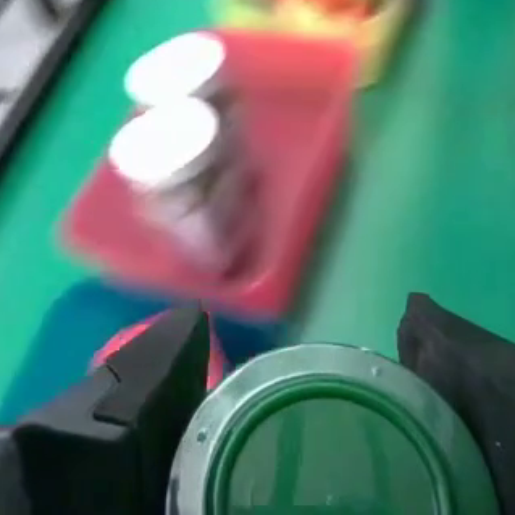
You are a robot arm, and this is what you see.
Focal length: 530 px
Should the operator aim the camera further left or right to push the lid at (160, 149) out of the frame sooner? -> right
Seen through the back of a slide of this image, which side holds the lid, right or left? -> right
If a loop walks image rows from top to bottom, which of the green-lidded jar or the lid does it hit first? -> the lid
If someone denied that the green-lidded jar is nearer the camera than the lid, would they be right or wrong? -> wrong
